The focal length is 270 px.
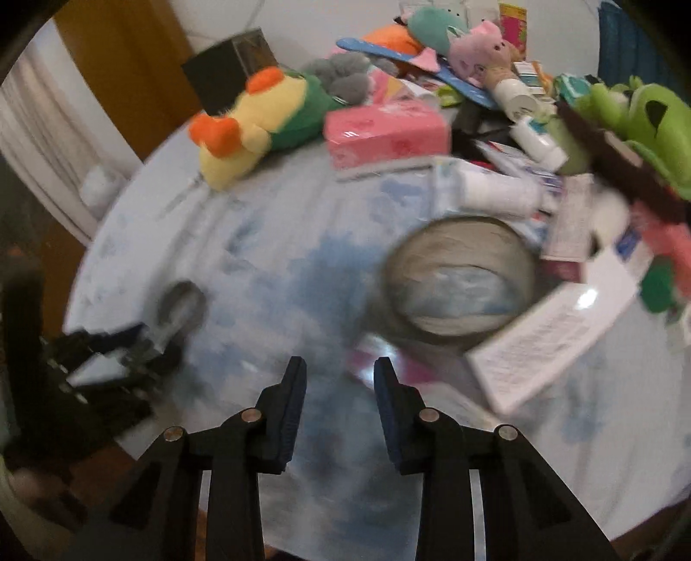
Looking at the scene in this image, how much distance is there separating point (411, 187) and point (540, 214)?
0.120 m

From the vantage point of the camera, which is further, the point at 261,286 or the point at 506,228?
the point at 261,286

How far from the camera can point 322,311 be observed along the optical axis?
0.188 m

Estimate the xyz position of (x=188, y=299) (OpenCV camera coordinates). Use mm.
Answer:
(-142, 4, 223)

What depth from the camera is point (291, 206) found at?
247mm

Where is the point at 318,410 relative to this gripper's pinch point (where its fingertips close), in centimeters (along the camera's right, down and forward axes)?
(-1.4, 3.6, 2.7)

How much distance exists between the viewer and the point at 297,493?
0.133 meters

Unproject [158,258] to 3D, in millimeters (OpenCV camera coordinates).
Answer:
(-219, -44, 267)

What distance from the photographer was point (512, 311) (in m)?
0.156

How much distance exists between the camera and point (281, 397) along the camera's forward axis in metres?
0.086

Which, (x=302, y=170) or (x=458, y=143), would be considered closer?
(x=458, y=143)

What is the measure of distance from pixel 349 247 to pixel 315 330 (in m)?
0.072

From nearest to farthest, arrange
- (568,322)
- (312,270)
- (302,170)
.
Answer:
(568,322) < (312,270) < (302,170)

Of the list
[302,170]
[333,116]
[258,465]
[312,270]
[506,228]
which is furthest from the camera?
[302,170]

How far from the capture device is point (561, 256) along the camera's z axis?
11.5 centimetres

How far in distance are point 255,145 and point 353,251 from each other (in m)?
0.157

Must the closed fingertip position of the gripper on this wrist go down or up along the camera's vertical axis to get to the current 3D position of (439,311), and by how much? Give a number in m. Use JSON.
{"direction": "up", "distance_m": 0.026}

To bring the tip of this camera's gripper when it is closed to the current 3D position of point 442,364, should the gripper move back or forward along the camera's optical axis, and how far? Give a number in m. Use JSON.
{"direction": "forward", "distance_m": 0.023}

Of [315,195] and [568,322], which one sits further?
[315,195]

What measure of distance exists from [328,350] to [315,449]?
6.6 cm

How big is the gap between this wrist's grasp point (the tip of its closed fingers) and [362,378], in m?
0.037

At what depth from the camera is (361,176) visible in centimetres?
24.5

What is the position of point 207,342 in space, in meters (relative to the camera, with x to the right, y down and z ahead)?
(-0.108, 0.039, 0.197)

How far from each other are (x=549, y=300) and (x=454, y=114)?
0.302m

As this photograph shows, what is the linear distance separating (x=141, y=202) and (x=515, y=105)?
591 mm

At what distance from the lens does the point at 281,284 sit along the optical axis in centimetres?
20.7

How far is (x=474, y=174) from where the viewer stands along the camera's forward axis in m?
0.131
